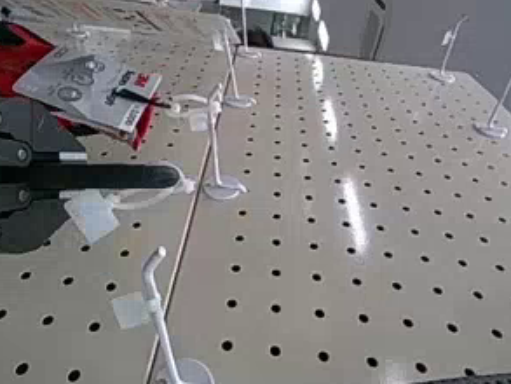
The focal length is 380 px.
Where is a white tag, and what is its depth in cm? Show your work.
Location: (129, 308)
Edge pixels: (115, 316), (144, 306)
Span in the image = sqrt((144 - 115)^2 + (316 - 306)^2) = 31 px
True span ≈ 1.3 cm
Depth = focal length * true span / span in the image = 380 * 1.3 / 31 = 15.9 cm
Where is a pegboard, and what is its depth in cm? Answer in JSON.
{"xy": [382, 271], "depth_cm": 27.8}
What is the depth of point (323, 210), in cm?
32.7
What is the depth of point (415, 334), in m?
0.240
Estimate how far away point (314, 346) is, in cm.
22.9
